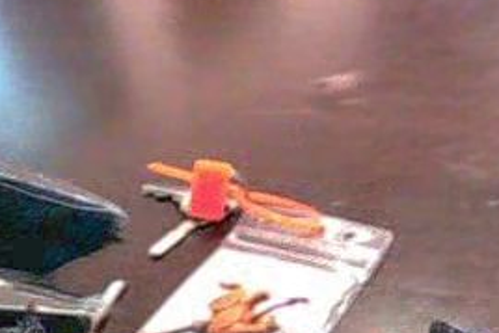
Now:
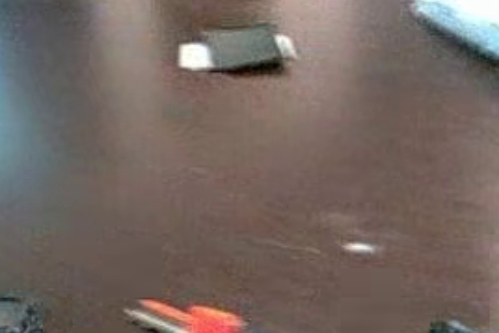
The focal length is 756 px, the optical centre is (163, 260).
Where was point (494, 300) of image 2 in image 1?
[479, 126]
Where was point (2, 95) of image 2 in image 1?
[5, 30]
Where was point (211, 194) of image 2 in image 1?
[208, 81]
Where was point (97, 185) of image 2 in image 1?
[101, 90]
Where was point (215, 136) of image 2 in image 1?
[208, 32]
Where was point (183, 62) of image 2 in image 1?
out of view
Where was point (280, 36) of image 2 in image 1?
out of view
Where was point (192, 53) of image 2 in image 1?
out of view
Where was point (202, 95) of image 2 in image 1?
out of view
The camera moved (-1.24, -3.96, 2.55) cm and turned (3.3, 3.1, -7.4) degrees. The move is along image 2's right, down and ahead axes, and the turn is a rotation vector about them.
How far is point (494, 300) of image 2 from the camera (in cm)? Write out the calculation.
Same point in image 1: (479, 126)
Lens distortion: small
With the camera's turn undone = (479, 126) rotated by (-3.3, -3.1, 7.4) degrees = (441, 211)
Shift in y = 211 - 300 = -89 px
Pixels from centre = 211 - 260 = -49 px
Depth = (focal length * move down - pixels from centre * move ahead) / shift = (756 * (-3.96) - (-49) * 2.55) / (-89) = (-2993.76 - (-124.95)) / (-89) = -2868.81 / (-89) = 32.2 cm
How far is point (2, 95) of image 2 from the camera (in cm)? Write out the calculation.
Same point in image 1: (5, 30)
Lens distortion: small
With the camera's turn undone = (5, 30) rotated by (-3.3, -3.1, 7.4) degrees = (-7, 53)
Shift in y = 53 - 95 = -42 px
Pixels from centre = 53 - 260 = -207 px
Depth = (focal length * move down - pixels from centre * move ahead) / shift = (756 * (-3.96) - (-207) * 2.55) / (-42) = (-2993.76 - (-527.85)) / (-42) = -2465.91 / (-42) = 58.7 cm
